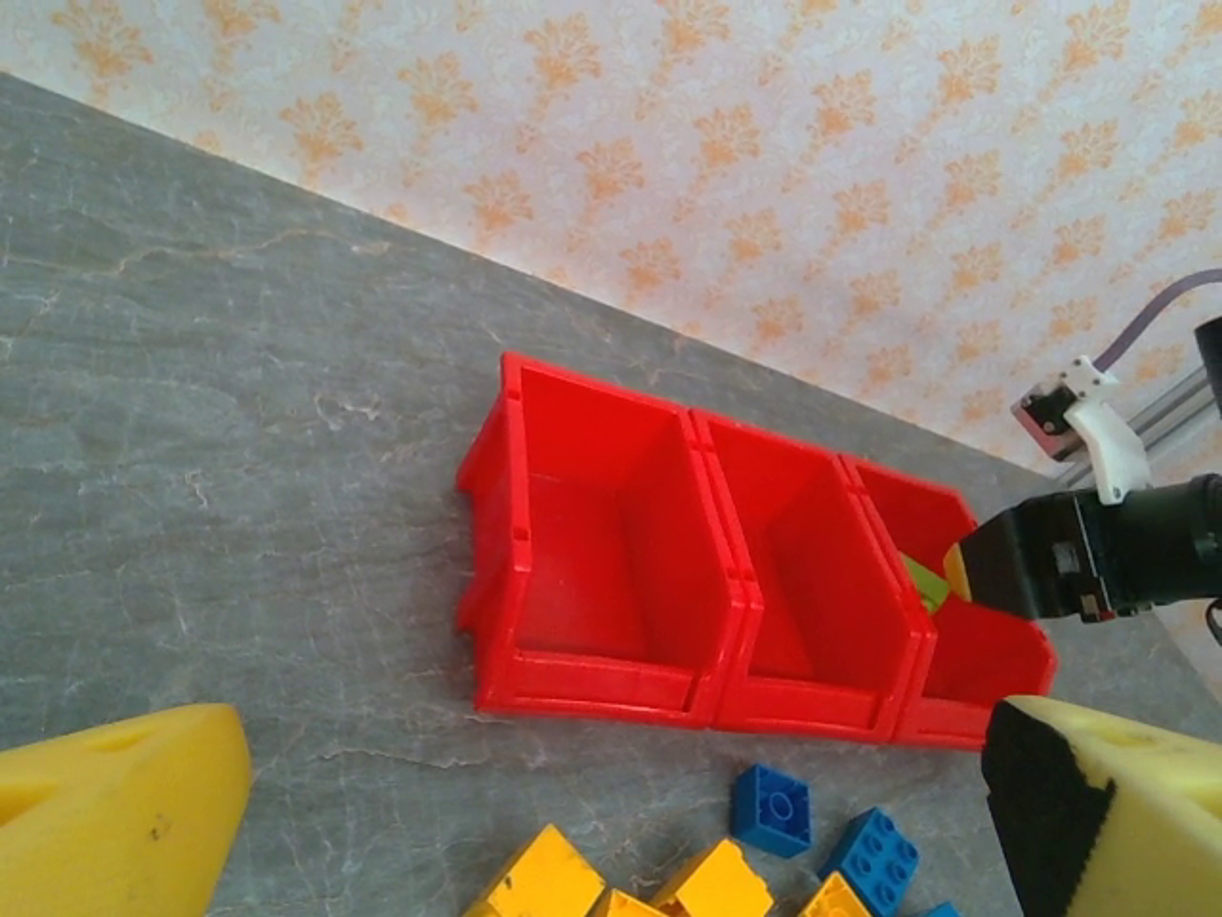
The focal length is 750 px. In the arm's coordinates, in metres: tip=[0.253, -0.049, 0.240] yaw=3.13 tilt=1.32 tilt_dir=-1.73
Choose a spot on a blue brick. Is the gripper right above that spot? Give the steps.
Blue brick: at (770, 820)
Spot straight below the gripper: below the picture
Offset right in the picture ≈ 0.202 m
Offset up in the picture ≈ 0.103 m
Picture right, in the arm's axes = (cos(yaw), sin(yaw)) = (cos(3.13), sin(3.13)) = (-1.000, 0.012)
Picture up, in the arm's axes = (-sin(yaw), cos(yaw)) = (-0.012, -1.000)
Move = offset right * picture right + offset up * picture up = 0.202 * (-1.000, 0.012) + 0.103 * (-0.012, -1.000) = (-0.203, -0.101) m
Goal = tip + move = (0.253, -0.049) + (-0.203, -0.101) = (0.050, -0.150) m
Distance to move = sqrt((-0.203)^2 + (-0.101)^2) = 0.227 m
Lined up (within 0.02 m)? 0.227 >= 0.02, so no
